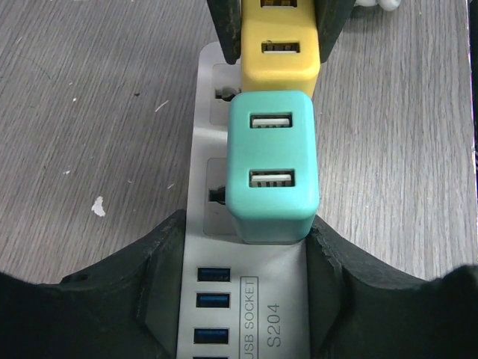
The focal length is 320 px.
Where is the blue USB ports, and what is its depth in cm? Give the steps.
Position in the image: (213, 300)
Edges: (196, 300), (228, 300)
Span in the image = 228 − 196 = 32 px
Physical span ≈ 1.2 cm
Depth = focal length × physical span / span in the image = 320 × 1.2 / 32 = 12.0 cm
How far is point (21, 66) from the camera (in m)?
0.191
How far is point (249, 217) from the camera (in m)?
0.087
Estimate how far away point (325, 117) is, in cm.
18.1
